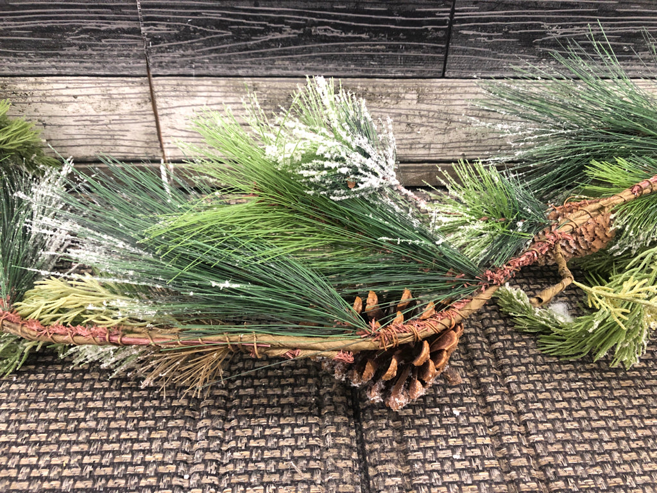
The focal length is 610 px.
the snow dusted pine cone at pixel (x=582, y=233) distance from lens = 14.4 in
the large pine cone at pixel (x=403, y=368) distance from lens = 13.5 in
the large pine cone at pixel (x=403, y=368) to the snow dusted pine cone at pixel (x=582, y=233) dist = 5.4 in
